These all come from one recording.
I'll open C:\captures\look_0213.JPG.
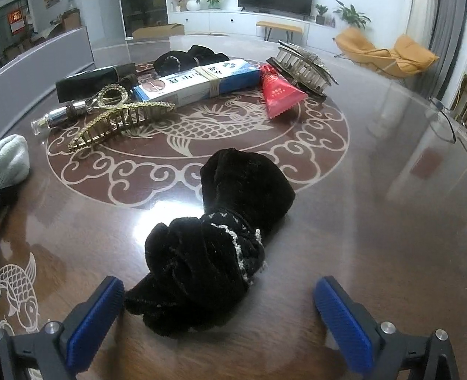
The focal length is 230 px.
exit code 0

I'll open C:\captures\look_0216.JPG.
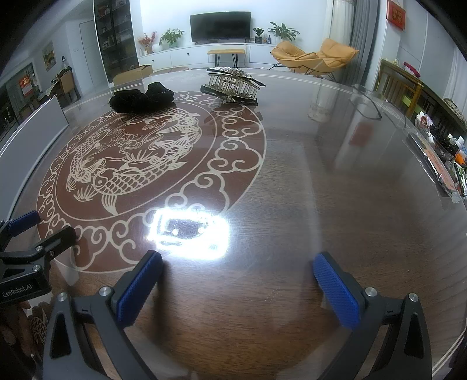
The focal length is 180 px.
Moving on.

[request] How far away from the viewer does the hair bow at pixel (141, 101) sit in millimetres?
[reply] About 244mm.
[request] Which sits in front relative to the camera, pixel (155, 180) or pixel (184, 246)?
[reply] Pixel (184, 246).
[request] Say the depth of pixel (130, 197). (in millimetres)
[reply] About 158mm.
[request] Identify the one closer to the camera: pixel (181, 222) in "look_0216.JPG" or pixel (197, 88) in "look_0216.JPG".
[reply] Pixel (181, 222) in "look_0216.JPG".
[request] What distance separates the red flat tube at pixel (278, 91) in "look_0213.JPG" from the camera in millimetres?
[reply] About 206mm.
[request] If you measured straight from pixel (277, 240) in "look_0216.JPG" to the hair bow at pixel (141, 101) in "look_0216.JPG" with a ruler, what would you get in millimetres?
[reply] About 303mm.
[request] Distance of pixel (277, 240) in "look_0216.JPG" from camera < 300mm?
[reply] Yep.
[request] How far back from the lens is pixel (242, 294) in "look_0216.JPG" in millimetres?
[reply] About 110mm.
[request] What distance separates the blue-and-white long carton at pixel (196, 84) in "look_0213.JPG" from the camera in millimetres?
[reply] About 210mm.
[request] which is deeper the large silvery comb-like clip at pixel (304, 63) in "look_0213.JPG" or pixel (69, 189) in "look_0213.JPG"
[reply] The large silvery comb-like clip at pixel (304, 63) in "look_0213.JPG".
